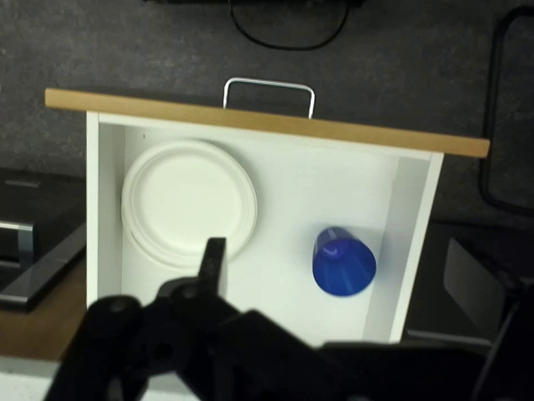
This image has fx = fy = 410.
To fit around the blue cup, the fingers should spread 7.9 centimetres.
